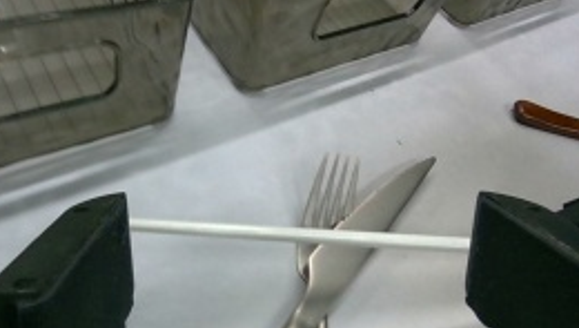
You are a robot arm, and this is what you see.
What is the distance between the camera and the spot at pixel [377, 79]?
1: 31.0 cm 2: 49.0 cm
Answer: 1
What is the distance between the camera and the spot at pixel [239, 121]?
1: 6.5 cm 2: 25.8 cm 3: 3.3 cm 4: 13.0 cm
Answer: 2
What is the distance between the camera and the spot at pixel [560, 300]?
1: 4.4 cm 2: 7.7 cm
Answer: 2
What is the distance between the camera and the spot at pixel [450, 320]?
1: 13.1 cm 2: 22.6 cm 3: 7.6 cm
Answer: 2
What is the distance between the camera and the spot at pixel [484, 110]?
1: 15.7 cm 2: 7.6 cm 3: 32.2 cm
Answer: 3
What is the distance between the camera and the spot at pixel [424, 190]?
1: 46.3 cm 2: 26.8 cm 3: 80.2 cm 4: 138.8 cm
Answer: 2
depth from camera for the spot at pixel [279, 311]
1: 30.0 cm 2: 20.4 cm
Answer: 2
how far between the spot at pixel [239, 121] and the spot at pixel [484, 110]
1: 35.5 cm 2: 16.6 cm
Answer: 2
